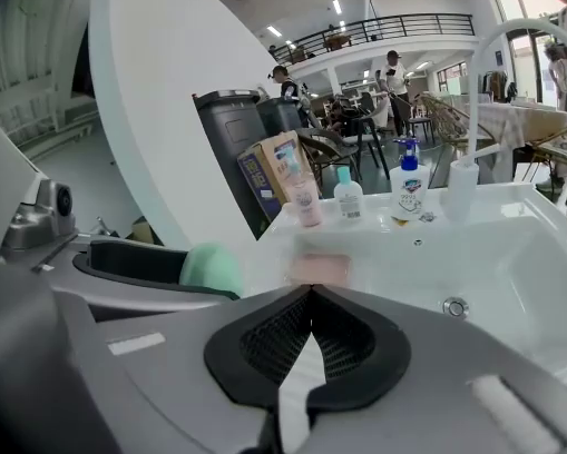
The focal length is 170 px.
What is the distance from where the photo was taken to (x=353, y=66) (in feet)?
11.410

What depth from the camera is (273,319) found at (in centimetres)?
7.2

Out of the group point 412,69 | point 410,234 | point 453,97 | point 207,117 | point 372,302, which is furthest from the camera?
point 412,69

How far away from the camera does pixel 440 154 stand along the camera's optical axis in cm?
155.4

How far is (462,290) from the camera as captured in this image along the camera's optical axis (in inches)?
9.89

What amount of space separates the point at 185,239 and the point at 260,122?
0.974 m

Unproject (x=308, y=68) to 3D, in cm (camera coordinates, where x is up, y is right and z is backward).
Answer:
(491.1, 56.5, -387.7)

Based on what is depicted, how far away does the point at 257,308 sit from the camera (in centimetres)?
7.7

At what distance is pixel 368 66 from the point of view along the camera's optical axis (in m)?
3.339

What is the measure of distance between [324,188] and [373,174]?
612 mm

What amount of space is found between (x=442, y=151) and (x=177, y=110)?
9.487 feet

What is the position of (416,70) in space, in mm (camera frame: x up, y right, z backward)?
(4551, 3726, -2691)

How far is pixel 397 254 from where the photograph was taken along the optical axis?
0.321 metres

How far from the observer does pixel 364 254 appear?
355 millimetres

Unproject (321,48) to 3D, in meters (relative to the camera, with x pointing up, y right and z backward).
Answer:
(5.402, 0.909, -3.372)

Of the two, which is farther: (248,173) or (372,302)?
(248,173)

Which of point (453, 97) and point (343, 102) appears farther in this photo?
point (343, 102)

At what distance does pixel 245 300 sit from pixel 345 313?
4.9 centimetres

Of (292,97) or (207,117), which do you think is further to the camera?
(292,97)

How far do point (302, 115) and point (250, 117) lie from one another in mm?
1173

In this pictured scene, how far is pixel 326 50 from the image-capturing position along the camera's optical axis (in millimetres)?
3398

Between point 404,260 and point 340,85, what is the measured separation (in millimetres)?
6040

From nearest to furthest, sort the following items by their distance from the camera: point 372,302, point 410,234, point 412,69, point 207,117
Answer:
1. point 372,302
2. point 410,234
3. point 207,117
4. point 412,69
